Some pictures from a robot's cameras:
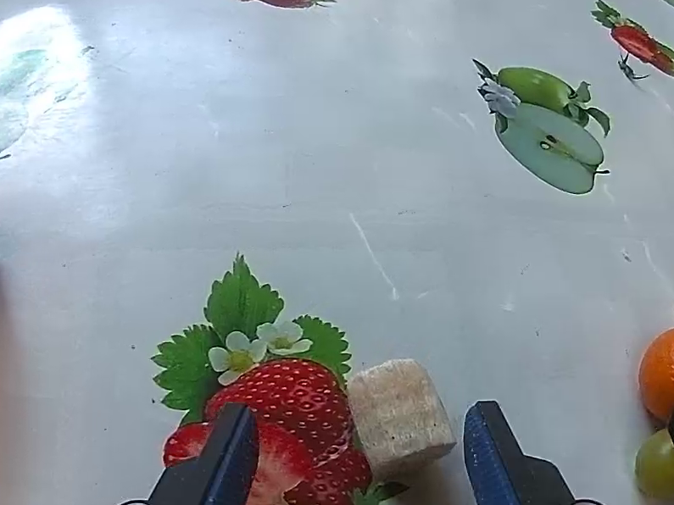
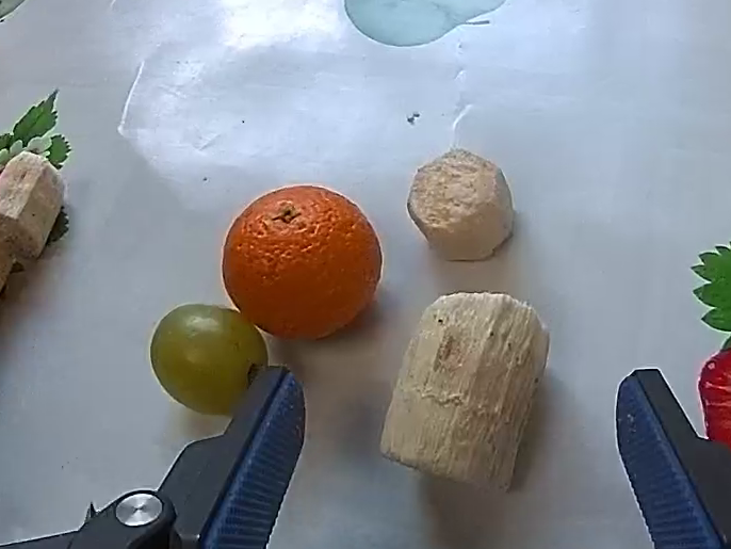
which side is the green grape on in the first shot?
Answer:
right
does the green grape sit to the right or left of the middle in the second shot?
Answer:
left
